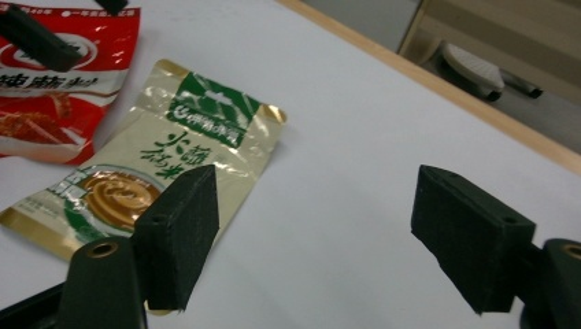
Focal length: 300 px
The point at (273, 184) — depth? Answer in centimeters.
Roughly 24.2 centimeters.
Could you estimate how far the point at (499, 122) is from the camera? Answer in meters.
Roughly 0.401 meters from the viewpoint.
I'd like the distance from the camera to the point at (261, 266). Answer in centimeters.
Somewhere near 19.5 centimeters.
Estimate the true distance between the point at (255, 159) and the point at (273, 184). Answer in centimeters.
Just about 2.7 centimeters.
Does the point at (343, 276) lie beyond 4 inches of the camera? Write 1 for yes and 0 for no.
1
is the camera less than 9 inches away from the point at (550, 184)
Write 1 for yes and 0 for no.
0
